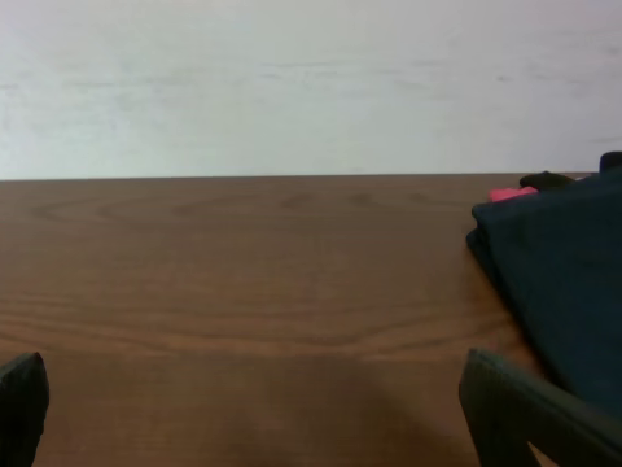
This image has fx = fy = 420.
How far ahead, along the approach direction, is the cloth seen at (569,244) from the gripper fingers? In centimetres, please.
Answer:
24cm
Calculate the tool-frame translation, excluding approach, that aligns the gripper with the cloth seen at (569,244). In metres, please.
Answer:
0.26m right / 0.08m down
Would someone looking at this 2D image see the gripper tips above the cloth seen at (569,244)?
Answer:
no
